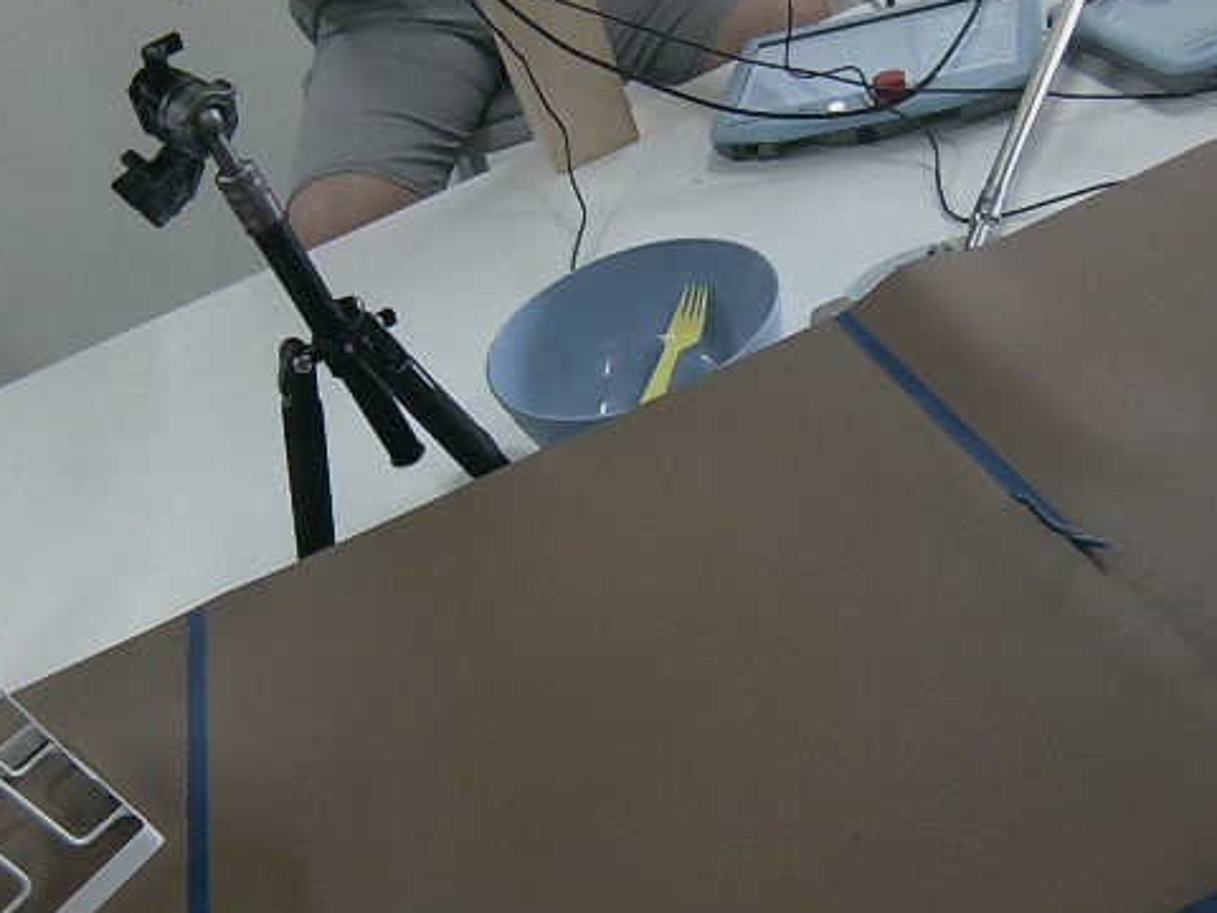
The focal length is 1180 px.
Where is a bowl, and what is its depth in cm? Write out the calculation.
Pixel: (571, 358)
Endpoints: (494, 388), (769, 265)
Size in pixels = sqrt((769 - 494)^2 + (388 - 265)^2) = 301 px
True size: about 19.5 cm
Depth = focal length * true size / size in pixels = 1180 * 19.5 / 301 = 76.4 cm
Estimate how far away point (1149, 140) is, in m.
0.906
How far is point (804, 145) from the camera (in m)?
1.067
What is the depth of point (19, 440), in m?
1.114
